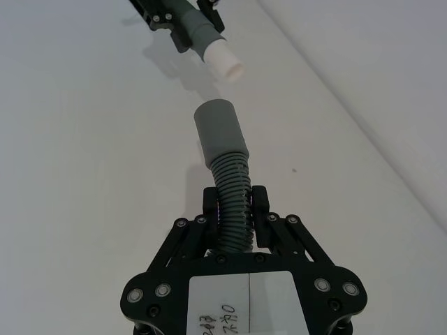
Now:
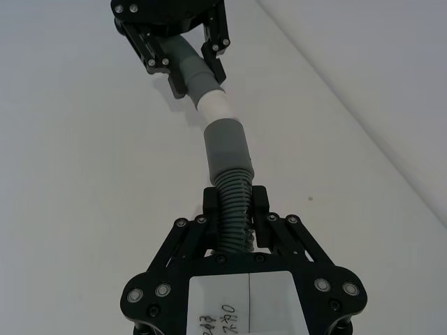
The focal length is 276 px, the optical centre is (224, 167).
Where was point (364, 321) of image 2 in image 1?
hidden
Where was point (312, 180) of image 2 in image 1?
[298, 155]
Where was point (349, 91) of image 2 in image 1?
[334, 73]
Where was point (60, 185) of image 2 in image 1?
[44, 153]
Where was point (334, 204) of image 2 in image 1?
[319, 178]
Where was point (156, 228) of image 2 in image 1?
[144, 197]
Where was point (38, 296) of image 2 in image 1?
[22, 261]
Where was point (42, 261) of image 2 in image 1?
[26, 227]
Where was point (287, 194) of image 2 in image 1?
[273, 167]
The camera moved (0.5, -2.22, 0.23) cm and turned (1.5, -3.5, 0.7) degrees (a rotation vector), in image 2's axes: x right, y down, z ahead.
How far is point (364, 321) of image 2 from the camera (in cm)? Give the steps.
Same point in image 1: hidden, so can't triangulate
Depth: about 24.5 cm
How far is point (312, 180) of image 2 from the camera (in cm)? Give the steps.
Same point in image 1: (298, 155)
Lens distortion: small
Without the rotation = (298, 155) rotated by (-1.5, 3.5, -0.7) degrees = (316, 161)
Disparity in y = 161 - 180 = -19 px
Pixels from centre = 161 - 167 = -6 px
Depth = (focal length * move down - pixels from centre * move ahead) / disparity = (276 * (-2.22) - (-6) * 0.23) / (-19) = (-612.72 - (-1.38)) / (-19) = -611.34 / (-19) = 32.2 cm
